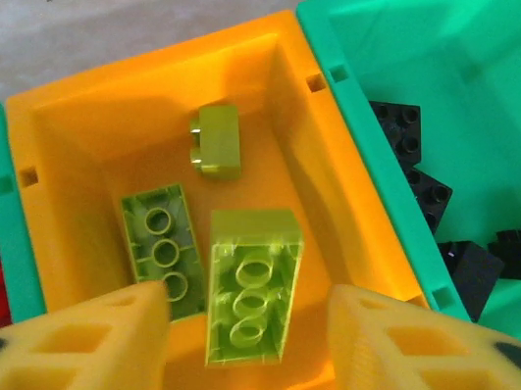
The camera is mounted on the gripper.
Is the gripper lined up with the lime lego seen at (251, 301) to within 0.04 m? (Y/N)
Y
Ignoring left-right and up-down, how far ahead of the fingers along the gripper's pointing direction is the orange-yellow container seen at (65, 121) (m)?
0.079 m
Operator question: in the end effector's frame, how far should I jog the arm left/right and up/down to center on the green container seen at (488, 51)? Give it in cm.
13.1 cm right, then 3.5 cm up
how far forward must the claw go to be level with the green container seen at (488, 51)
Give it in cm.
14.6 cm
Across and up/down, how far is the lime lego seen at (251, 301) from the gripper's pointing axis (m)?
0.001 m right, then 0.029 m down
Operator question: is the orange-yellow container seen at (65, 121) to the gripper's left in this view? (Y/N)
Y
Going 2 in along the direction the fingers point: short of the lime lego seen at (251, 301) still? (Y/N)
N
